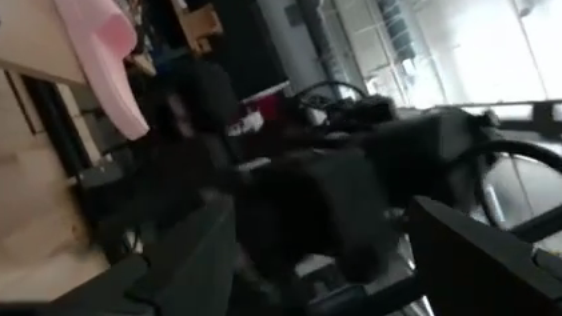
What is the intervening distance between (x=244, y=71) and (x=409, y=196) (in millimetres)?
4441

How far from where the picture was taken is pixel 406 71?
399.5 centimetres

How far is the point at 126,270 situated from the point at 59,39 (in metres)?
0.477

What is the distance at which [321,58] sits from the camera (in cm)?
466.7

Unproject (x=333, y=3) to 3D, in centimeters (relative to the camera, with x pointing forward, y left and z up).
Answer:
(450.3, -55.1, 163.5)

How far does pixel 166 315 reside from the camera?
0.062 meters

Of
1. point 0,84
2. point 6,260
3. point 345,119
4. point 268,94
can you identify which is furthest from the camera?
point 268,94

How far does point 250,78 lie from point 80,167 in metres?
3.937

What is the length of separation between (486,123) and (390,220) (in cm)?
11.2

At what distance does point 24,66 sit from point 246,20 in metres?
4.507

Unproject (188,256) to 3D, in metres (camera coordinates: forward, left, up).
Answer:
(0.073, 0.015, -0.016)

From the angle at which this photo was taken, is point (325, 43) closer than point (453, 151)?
No

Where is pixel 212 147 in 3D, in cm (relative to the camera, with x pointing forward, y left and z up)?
(22.9, 3.6, 0.6)

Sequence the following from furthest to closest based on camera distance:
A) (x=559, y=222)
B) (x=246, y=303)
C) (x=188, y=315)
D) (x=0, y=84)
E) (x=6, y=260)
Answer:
(x=559, y=222) > (x=0, y=84) > (x=6, y=260) > (x=246, y=303) > (x=188, y=315)

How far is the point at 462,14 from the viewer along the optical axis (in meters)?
3.356

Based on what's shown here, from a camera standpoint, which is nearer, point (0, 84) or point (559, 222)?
point (0, 84)

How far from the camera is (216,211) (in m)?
0.096

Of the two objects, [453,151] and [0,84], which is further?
[0,84]

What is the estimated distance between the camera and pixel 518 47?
2965 millimetres

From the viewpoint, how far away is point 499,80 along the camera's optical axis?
3.269 m

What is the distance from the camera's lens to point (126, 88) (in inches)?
21.10

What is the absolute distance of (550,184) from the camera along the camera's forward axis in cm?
328.9

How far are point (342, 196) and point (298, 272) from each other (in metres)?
0.062
